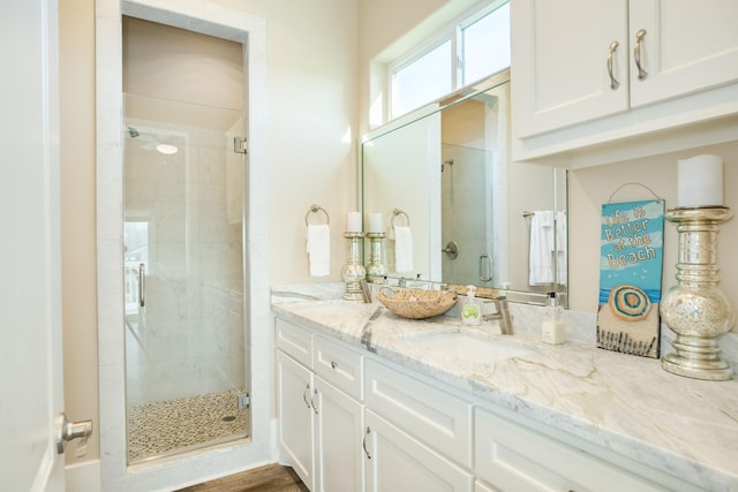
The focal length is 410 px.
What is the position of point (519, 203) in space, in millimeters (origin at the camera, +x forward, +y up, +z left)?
(1651, 174, -613)

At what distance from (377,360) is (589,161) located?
3.28ft

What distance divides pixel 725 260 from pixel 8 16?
1.56 meters

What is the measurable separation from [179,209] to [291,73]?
111cm

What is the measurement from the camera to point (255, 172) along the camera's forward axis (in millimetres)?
2334

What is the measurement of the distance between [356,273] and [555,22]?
170 centimetres

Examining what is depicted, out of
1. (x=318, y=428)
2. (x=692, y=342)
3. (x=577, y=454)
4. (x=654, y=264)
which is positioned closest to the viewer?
(x=577, y=454)

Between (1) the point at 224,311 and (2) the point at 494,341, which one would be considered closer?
(2) the point at 494,341

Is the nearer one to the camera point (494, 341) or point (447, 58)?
point (494, 341)

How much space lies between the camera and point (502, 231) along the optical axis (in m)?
1.73

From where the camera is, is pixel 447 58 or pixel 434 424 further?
pixel 447 58

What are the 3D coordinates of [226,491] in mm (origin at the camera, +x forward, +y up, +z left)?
(2061, -1249, 724)

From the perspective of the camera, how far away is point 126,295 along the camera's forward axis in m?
2.28

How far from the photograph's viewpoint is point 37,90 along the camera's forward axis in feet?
2.11

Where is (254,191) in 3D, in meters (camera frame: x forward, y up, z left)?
(2.33, 0.31, 0.66)

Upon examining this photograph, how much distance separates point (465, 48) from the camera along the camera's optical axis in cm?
214

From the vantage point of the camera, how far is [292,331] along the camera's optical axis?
2100 millimetres

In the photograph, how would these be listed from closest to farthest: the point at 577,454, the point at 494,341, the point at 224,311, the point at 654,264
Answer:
1. the point at 577,454
2. the point at 654,264
3. the point at 494,341
4. the point at 224,311

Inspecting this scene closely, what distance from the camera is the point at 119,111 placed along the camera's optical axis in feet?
6.49

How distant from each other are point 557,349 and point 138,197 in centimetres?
233

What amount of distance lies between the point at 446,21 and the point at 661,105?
1.51 meters

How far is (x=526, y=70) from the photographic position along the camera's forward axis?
1248mm

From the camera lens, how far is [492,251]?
179cm
